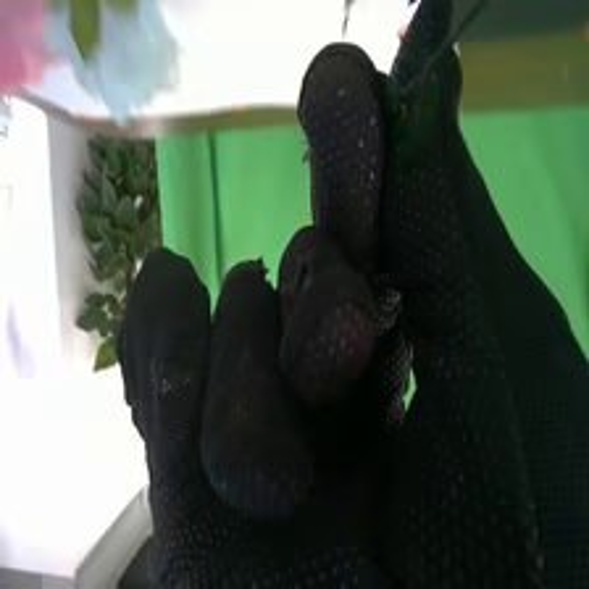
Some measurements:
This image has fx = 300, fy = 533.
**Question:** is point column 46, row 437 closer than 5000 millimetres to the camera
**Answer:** yep

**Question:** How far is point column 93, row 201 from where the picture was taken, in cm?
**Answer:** Depth: 257.4 centimetres.

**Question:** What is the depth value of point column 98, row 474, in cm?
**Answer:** About 269.3 centimetres.

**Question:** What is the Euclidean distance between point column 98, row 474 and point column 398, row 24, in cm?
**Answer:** Around 330.2 centimetres.

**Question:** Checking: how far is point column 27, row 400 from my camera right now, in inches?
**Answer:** About 95.2 inches.

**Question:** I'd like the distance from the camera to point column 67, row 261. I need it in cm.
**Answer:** Depth: 250.0 centimetres.

